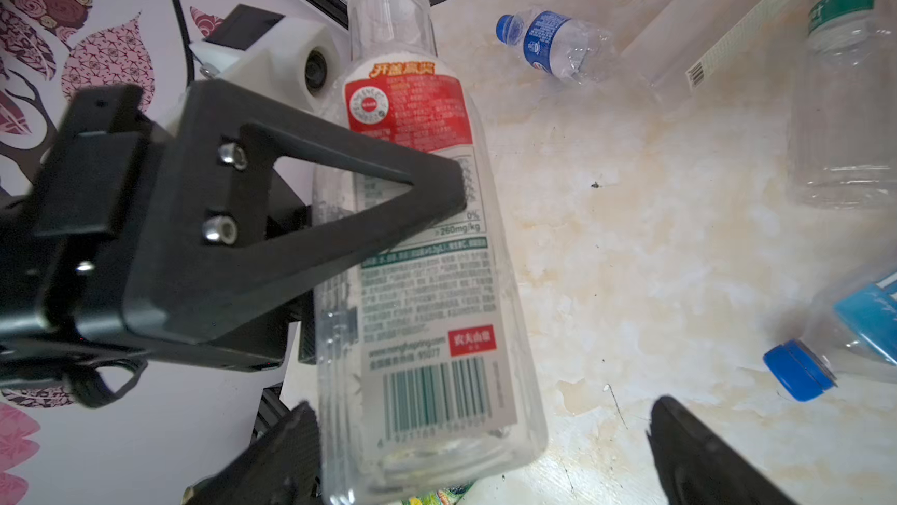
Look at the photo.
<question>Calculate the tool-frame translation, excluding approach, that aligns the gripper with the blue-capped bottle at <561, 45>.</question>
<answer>8.5 cm to the right, 7.6 cm up</answer>
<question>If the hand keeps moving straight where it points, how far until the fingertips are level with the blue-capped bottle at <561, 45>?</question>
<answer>32.9 cm</answer>
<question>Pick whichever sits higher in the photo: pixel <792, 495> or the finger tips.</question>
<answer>the finger tips</answer>
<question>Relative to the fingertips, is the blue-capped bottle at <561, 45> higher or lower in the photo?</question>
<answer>higher</answer>
